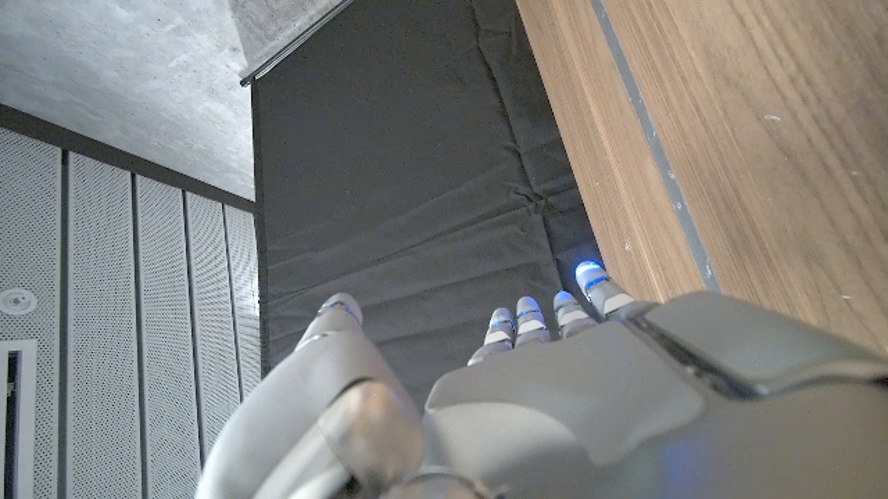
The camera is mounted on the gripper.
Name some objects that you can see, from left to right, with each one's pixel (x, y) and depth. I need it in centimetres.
black fabric curtain: [412, 164]; 75.7 cm
wooden panel: [641, 241]; 32.9 cm

